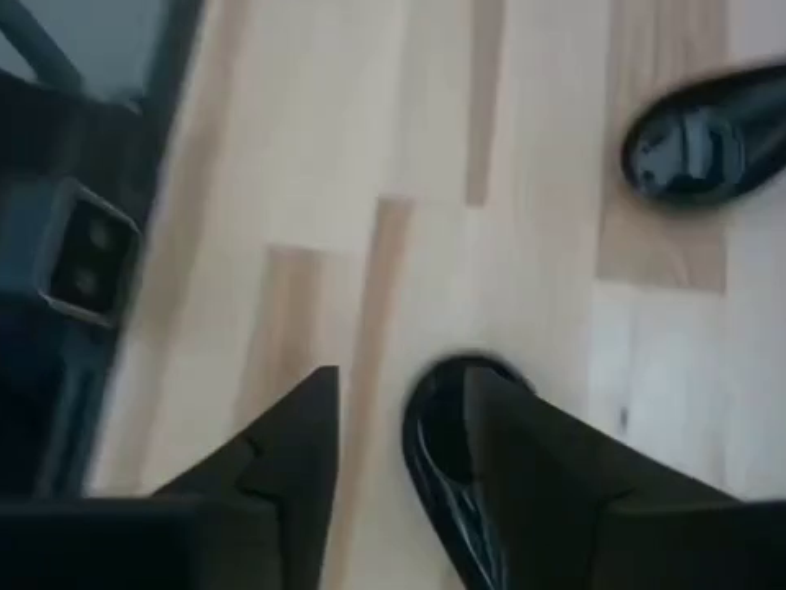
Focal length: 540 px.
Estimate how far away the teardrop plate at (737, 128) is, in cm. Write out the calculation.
Actual size: about 4.3 cm
Edges: (738, 70), (768, 179)
Size in the image = sqrt((768 - 738)^2 + (179 - 70)^2) = 113 px
Depth = focal length * actual size / size in the image = 540 * 4.3 / 113 = 20.5 cm
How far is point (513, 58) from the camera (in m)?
0.234
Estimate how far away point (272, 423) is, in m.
0.078
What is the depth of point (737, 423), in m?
0.186
